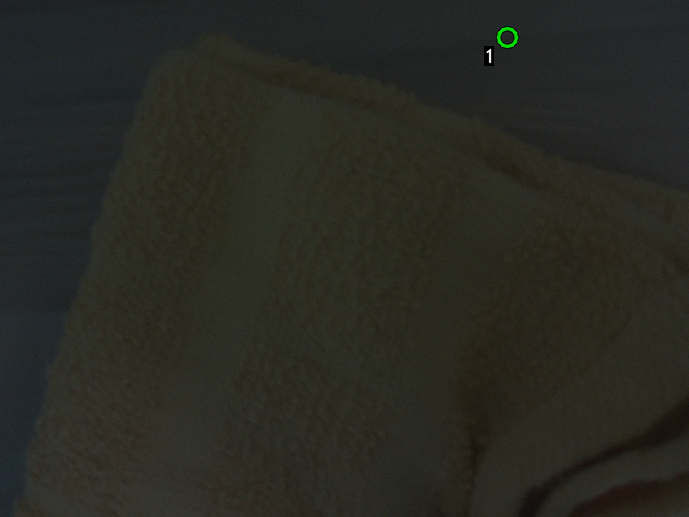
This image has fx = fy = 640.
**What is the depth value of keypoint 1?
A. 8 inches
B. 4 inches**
A

